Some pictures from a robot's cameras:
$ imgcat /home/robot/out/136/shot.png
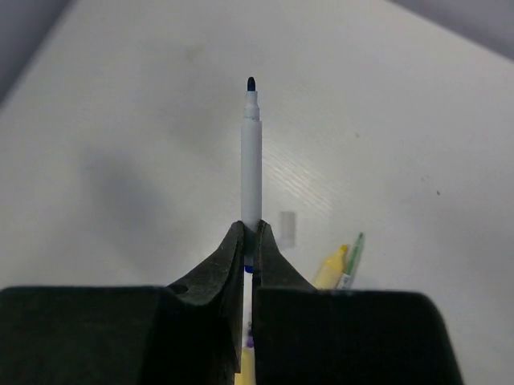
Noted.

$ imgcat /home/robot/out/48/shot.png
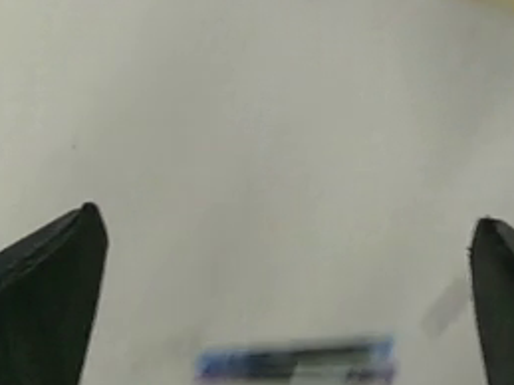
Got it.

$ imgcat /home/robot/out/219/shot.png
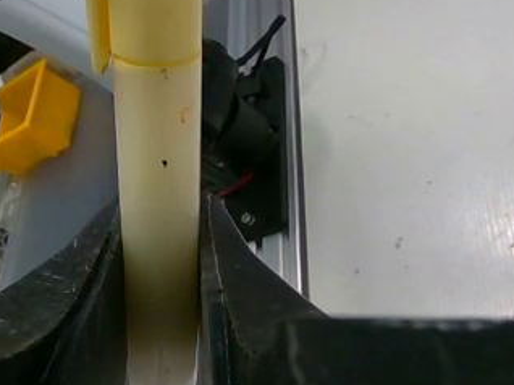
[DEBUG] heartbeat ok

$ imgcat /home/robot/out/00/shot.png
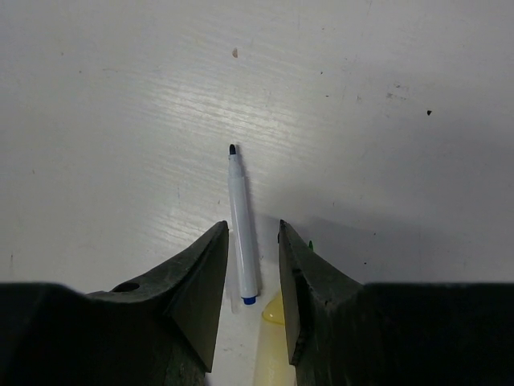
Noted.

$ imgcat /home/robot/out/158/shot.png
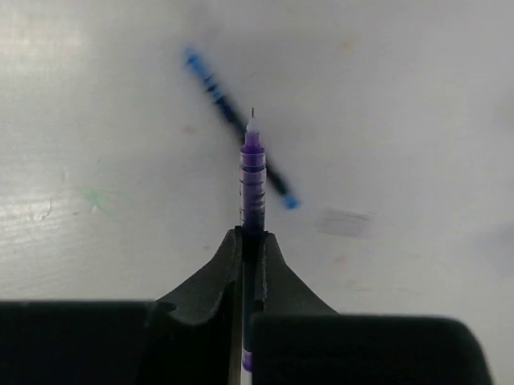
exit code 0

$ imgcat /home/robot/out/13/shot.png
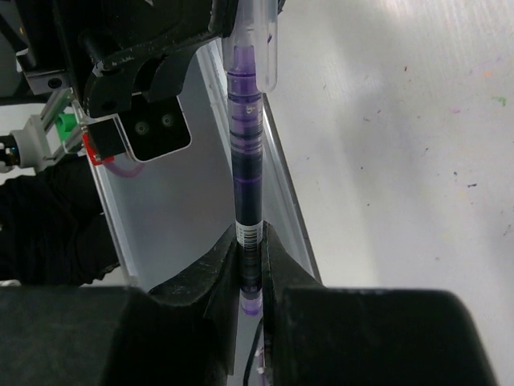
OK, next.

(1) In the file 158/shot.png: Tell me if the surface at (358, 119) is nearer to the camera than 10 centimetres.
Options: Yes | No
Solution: No
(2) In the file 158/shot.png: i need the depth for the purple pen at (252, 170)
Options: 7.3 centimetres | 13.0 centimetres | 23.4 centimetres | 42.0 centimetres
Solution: 13.0 centimetres
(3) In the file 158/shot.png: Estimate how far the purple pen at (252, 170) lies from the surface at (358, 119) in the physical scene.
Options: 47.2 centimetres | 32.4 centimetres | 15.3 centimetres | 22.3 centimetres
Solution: 15.3 centimetres
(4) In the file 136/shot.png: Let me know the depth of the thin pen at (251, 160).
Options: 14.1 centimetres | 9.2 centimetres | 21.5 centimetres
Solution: 14.1 centimetres
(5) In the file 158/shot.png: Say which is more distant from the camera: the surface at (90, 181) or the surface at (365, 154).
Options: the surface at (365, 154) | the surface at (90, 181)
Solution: the surface at (365, 154)
